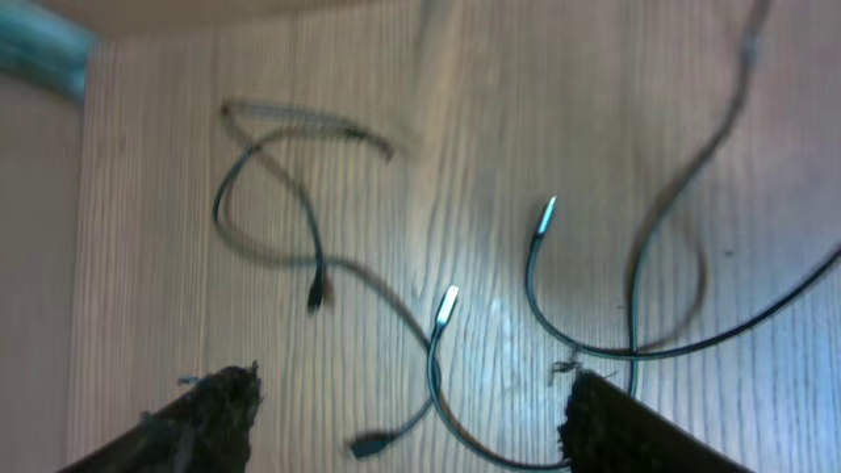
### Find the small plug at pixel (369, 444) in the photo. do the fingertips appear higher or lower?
higher

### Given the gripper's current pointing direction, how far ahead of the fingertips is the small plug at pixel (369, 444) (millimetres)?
176

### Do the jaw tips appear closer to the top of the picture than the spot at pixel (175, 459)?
yes

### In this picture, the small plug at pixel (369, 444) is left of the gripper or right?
left

